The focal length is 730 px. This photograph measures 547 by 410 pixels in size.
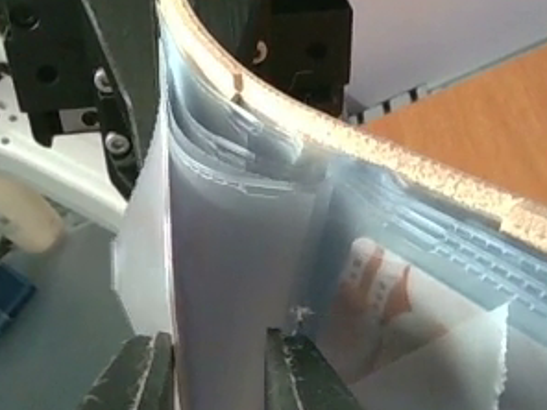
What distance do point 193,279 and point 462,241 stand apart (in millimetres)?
38

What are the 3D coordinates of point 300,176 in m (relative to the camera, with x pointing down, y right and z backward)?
(-0.004, 0.004, -0.103)

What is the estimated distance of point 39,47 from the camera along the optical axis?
0.202m

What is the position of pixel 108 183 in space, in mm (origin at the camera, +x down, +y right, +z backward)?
(-14, -111, -482)

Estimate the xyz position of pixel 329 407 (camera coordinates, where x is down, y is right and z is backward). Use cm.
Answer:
(2.0, 0.5, -7.5)

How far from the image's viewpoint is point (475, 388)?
96mm

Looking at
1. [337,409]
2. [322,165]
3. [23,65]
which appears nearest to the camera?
[337,409]

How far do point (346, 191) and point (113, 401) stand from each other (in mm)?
42

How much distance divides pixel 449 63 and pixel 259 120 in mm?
699

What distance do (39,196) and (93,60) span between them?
0.687m

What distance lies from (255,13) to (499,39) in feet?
2.054

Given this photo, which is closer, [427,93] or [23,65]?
[23,65]

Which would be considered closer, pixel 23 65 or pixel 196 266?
pixel 196 266

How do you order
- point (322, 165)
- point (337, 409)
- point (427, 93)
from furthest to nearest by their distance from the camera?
point (427, 93) > point (322, 165) > point (337, 409)

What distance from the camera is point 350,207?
0.100 meters

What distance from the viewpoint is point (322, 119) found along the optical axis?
0.104 metres

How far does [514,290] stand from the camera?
9.1 cm

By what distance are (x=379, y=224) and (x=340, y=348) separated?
0.021m

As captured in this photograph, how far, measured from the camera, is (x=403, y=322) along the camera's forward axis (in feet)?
0.324

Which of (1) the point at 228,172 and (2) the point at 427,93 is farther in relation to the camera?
(2) the point at 427,93

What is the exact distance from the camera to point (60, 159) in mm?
483

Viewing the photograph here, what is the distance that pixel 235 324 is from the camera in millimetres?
111

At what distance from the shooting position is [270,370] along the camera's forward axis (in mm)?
88
